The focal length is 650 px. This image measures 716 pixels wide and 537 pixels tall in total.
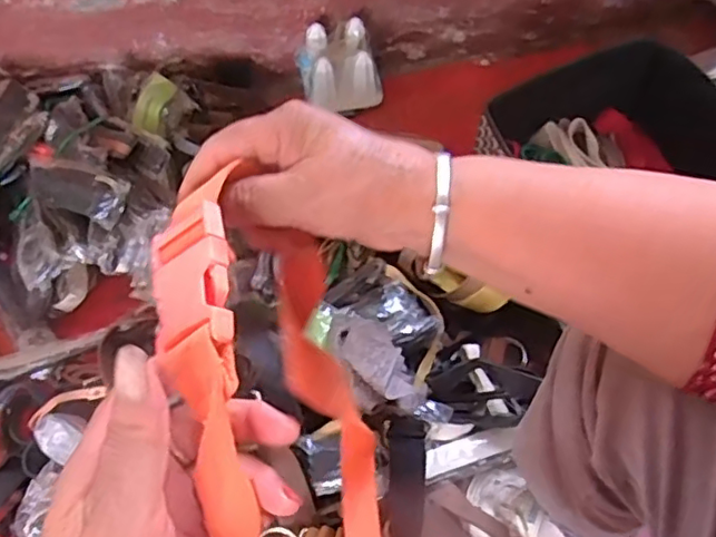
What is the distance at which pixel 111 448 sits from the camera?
0.714 ft

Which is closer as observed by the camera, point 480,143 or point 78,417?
point 78,417

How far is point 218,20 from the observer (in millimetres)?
1050

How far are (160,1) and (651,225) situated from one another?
910 mm

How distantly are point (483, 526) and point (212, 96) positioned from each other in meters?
0.762

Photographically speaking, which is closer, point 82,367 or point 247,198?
point 247,198

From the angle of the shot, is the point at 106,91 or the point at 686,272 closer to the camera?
the point at 686,272

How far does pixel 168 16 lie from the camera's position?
3.367 feet

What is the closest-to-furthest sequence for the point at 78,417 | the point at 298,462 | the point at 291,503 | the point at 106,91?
the point at 291,503 < the point at 298,462 < the point at 78,417 < the point at 106,91

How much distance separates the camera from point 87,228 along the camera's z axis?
33.78 inches

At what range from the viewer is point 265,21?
1.067m

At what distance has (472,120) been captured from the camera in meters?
1.114

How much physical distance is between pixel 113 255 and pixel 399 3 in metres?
0.624

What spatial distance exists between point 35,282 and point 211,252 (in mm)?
667

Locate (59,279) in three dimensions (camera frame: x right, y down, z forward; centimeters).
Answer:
(-41.1, 1.5, 89.0)

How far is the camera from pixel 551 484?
0.591m

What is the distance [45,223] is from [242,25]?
44.8cm

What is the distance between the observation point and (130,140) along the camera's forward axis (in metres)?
0.914

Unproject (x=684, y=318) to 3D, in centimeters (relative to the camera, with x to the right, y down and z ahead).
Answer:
(15.3, 2.4, 30.8)

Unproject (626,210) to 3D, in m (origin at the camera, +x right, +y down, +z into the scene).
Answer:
(0.125, -0.027, 0.308)

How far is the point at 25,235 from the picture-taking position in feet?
2.828

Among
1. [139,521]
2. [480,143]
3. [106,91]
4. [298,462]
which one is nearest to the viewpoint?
[139,521]

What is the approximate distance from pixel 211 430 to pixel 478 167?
0.568 ft
